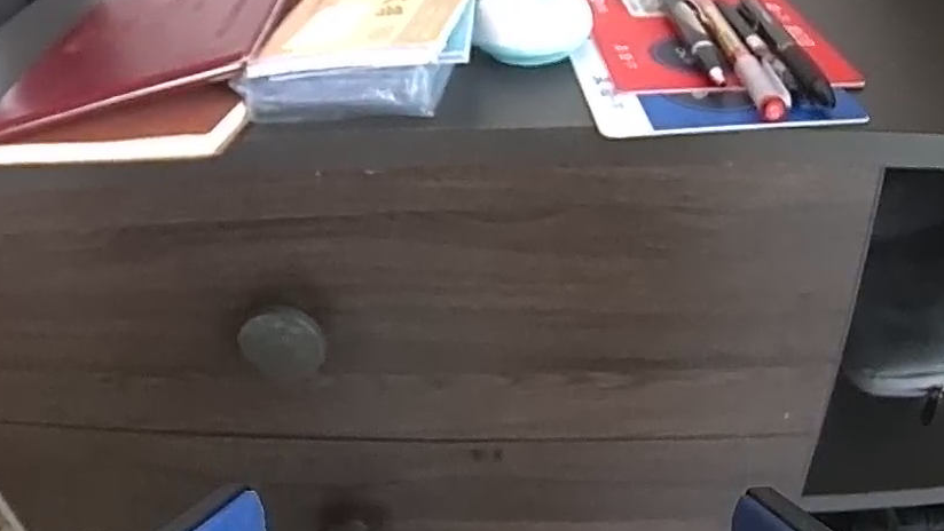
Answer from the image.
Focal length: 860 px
In image coordinates where y increases downward, which object has the bigger y value: the round grey knob at (283, 342) or the yellow booklet at (384, 2)? -> The round grey knob
Mirror this picture across its horizontal midline: is the round grey knob at (283, 342) now left or right of centre? -> Left
